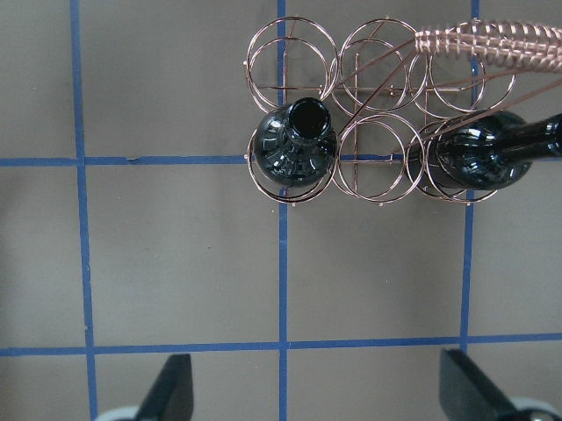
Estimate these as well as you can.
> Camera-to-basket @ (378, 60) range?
~49.6 centimetres
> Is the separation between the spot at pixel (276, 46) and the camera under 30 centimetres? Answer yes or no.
no
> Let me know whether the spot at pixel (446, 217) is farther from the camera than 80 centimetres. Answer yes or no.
no
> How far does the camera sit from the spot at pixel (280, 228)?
~51.2 centimetres
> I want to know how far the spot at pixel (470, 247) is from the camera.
~52.6 centimetres
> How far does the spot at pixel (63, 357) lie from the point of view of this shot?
~51.5 centimetres
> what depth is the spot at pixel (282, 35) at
~48.9 centimetres
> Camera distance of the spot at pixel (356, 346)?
~53.2 centimetres
